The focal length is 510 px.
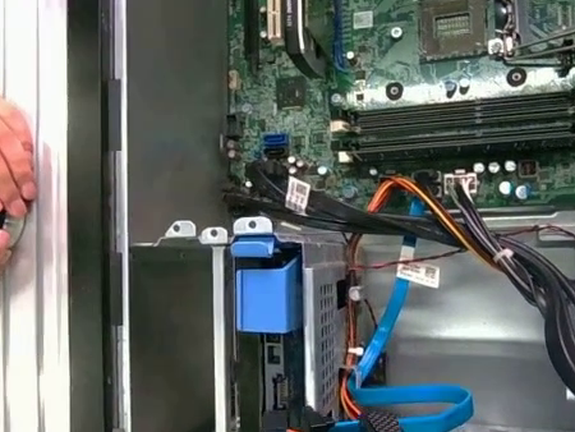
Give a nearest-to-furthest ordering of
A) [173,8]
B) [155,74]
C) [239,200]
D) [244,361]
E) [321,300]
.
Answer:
[244,361]
[321,300]
[155,74]
[173,8]
[239,200]

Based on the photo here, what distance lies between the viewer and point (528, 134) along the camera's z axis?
303 mm

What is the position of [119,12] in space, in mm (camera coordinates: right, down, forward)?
(-75, -91, 231)

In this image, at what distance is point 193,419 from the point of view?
0.996 feet

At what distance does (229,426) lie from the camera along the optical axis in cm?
21.8

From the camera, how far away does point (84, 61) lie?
226 millimetres

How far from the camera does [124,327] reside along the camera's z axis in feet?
0.720

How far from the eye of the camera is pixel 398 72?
13.38 inches

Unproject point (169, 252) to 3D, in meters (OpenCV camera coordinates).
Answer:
(-0.067, 0.021, 0.290)

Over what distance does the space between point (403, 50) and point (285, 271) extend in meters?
0.202

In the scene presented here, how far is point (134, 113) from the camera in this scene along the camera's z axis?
237 mm

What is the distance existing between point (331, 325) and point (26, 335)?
0.329 metres

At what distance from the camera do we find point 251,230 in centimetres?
21.3

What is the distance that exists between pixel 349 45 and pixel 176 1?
0.393 ft

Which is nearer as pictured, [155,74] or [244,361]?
[244,361]

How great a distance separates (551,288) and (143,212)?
0.649 feet

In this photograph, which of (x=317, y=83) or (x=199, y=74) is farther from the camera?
(x=317, y=83)

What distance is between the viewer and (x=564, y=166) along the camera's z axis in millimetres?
303

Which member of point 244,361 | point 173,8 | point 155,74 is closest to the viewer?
point 244,361

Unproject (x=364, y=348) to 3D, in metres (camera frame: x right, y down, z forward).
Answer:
(0.044, 0.076, 0.288)

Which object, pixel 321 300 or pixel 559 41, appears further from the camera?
pixel 559 41

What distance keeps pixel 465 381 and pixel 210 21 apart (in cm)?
30.0

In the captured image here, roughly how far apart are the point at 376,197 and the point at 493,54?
121 mm
